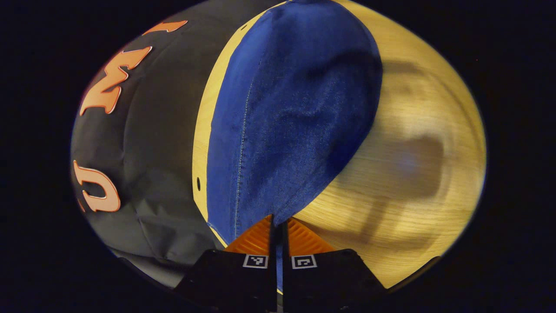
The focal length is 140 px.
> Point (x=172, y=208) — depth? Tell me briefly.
Close to 0.464 m.
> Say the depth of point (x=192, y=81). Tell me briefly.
Looks like 0.426 m.
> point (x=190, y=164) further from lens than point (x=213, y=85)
yes
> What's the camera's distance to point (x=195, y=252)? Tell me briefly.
Roughly 0.466 m.
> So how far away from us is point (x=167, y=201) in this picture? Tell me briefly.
Approximately 0.449 m.
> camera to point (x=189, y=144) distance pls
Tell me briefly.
It's about 0.512 m away.
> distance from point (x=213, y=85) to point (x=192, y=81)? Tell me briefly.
roughly 0.174 m
